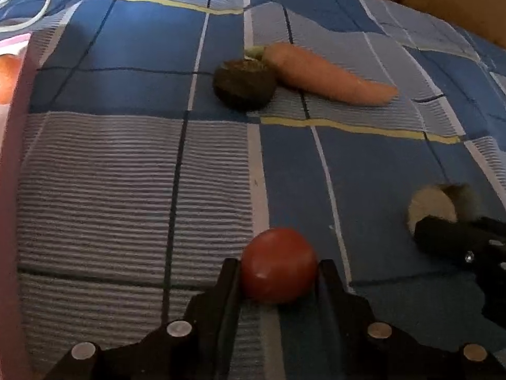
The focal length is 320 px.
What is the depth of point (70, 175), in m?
0.14
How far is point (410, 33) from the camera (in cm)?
35.1
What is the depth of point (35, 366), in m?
0.08
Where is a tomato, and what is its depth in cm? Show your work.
Pixel: (278, 261)
Opposite edges: (241, 265), (317, 265)
Size in pixels = 317 - 241 = 76 px
Actual size ~ 2.8 cm
Depth = focal length * actual size / size in pixels = 320 * 2.8 / 76 = 11.8 cm
